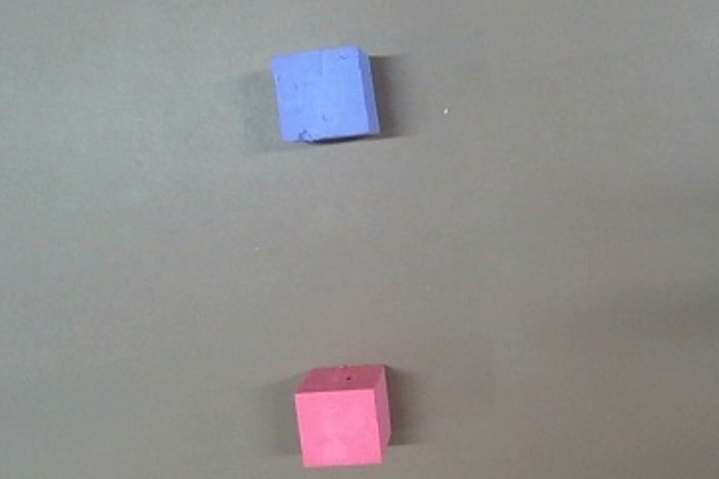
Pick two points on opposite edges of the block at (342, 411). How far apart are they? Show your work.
Real size: about 7.6 cm
Endpoints: (340, 366), (345, 463)
Size in pixels = sqrt((345 - 340)^2 + (463 - 366)^2) = 97 px
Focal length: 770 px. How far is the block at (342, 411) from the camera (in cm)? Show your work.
Distance = focal length * real size / size in pixels = 770 * 7.6 / 97 = 60.3 cm
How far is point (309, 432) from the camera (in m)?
0.57
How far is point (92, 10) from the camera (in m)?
0.58
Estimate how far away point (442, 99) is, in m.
0.58
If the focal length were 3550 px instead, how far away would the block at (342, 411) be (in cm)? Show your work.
Distance = focal length * real size / size in pixels = 3550 * 7.6 / 97 = 278.1 cm
